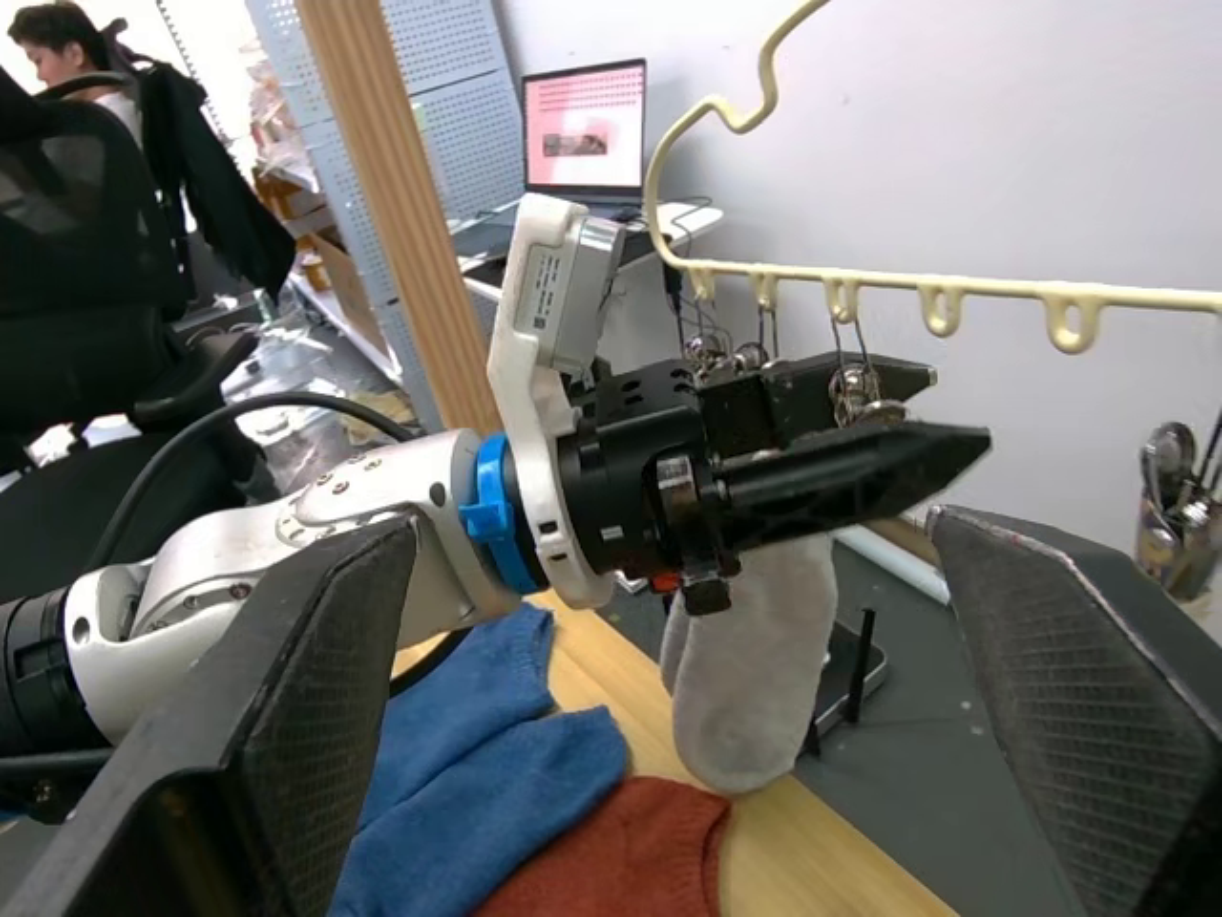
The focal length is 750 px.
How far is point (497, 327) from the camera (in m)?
0.208
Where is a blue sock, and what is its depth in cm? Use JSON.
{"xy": [451, 841], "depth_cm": 35.5}
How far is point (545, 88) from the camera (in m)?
1.486
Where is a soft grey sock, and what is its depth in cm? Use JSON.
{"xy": [739, 667], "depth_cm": 32.4}
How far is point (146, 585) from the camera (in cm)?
22.3
